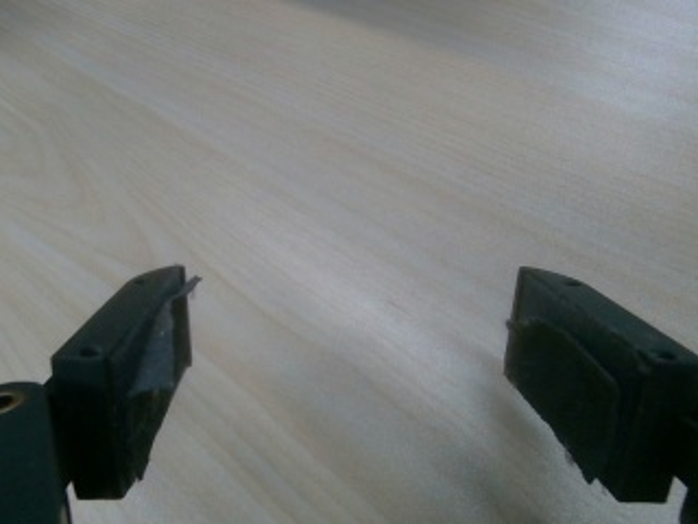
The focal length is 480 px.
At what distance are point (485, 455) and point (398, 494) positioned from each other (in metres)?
0.022

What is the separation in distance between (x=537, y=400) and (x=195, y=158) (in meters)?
0.141

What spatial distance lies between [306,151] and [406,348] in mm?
79

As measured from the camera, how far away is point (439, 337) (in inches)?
5.10

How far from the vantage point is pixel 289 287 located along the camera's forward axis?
0.142 meters

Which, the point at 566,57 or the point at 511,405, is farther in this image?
the point at 566,57

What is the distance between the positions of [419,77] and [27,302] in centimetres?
16.0

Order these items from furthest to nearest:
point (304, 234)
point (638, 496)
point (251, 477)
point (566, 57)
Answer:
1. point (566, 57)
2. point (304, 234)
3. point (251, 477)
4. point (638, 496)

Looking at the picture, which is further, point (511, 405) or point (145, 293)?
point (511, 405)

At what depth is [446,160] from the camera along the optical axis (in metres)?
0.158

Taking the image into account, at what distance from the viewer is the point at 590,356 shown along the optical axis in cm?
7.2

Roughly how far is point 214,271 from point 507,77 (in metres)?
0.122

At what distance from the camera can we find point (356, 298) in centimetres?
13.8

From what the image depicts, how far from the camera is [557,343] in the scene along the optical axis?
7.8 centimetres

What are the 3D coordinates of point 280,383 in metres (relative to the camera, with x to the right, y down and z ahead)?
(-0.019, 0.033, 0.128)

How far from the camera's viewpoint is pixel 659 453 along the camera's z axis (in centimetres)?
6.7

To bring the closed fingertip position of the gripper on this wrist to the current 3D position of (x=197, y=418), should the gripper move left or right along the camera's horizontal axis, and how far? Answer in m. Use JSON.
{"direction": "left", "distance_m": 0.040}

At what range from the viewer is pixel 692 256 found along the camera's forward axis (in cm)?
13.2

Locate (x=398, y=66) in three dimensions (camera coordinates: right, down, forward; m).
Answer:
(0.018, -0.074, 0.182)

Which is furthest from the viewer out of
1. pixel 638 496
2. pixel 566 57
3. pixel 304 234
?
pixel 566 57

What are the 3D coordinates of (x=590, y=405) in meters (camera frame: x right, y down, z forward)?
(0.035, 0.021, 0.073)

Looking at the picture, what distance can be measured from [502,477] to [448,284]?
0.164 ft

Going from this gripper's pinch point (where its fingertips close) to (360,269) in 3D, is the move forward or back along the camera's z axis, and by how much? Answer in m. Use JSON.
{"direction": "forward", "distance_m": 0.030}

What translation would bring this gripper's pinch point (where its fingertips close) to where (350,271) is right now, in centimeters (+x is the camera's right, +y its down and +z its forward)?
(0.2, -0.4, 2.9)

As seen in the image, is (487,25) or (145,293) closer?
(145,293)

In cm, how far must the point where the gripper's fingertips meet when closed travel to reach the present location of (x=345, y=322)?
2.4

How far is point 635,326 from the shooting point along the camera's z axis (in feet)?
0.235
